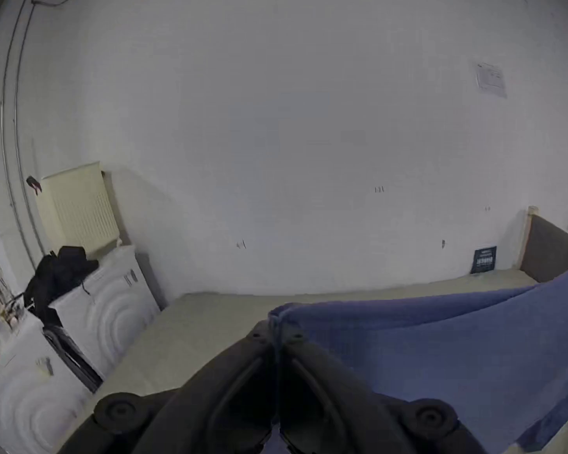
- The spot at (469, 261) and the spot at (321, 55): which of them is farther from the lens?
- That would be the spot at (469, 261).
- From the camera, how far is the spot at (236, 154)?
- It's roughly 34.5 in from the lens.
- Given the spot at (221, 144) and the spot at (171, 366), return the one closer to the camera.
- Closer: the spot at (171, 366)
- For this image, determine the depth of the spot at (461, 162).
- 29.4 in from the camera.
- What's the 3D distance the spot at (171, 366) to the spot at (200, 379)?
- Estimated: 33.3 in.
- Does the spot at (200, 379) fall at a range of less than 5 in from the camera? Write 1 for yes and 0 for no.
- 1
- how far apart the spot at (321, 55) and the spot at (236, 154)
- About 21.1 in.
